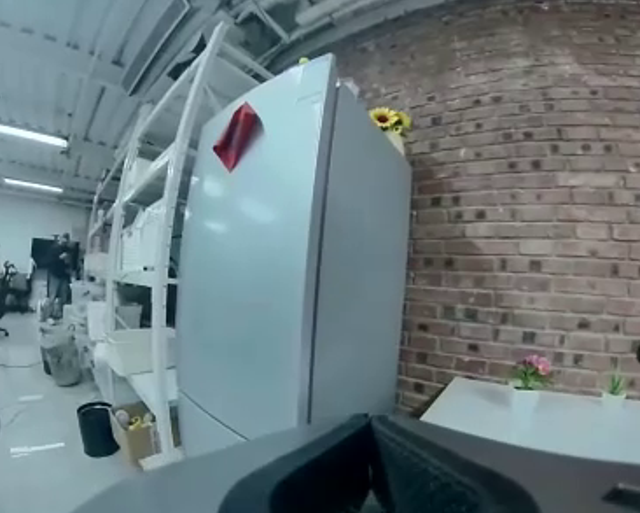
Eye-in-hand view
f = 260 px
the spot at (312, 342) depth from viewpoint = 49.6 cm.
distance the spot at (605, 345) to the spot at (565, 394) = 20.5 cm.
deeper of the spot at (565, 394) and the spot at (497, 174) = The spot at (497, 174).
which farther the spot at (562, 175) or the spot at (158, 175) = The spot at (158, 175).
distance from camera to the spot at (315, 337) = 50.3 cm.
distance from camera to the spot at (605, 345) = 49.9 cm.
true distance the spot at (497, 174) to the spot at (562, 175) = 22.8 cm.
